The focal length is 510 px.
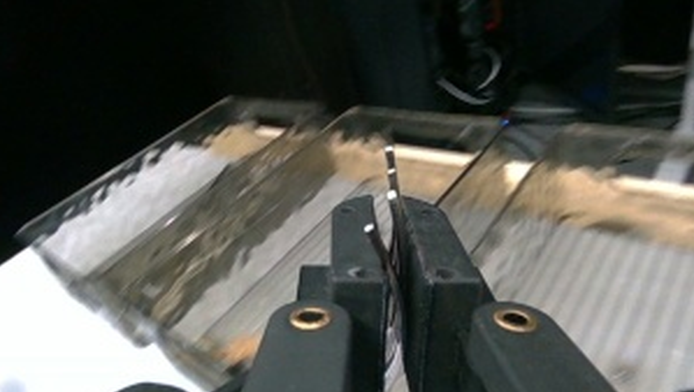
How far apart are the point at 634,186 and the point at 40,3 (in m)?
1.14

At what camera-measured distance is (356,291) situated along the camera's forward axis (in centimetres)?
7.6

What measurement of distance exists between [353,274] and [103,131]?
1244 millimetres

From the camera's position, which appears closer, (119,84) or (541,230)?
(541,230)

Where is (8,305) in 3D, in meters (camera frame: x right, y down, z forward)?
(-0.337, 0.108, 0.485)

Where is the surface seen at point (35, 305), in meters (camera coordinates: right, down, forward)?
(-0.302, 0.106, 0.475)

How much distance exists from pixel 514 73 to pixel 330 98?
701 mm

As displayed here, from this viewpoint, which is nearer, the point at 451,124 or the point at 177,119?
the point at 451,124

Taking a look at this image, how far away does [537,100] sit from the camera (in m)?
1.84

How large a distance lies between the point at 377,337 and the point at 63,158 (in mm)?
1212

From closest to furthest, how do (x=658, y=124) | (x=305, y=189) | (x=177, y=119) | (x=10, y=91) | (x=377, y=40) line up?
(x=305, y=189), (x=10, y=91), (x=177, y=119), (x=377, y=40), (x=658, y=124)

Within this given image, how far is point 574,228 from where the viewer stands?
1.232ft

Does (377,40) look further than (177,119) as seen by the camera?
Yes

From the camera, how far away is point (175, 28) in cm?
127.9

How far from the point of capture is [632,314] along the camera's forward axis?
1.001ft

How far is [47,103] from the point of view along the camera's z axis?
1.06 meters

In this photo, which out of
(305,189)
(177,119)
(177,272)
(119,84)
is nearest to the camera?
(177,272)

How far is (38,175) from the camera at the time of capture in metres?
1.07

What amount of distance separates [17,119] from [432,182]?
96.5 centimetres

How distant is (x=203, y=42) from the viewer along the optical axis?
1.35 metres

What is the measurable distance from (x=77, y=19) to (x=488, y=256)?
112.0 centimetres

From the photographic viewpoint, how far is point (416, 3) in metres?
1.37

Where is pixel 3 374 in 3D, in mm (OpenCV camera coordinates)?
(-286, 149, 406)
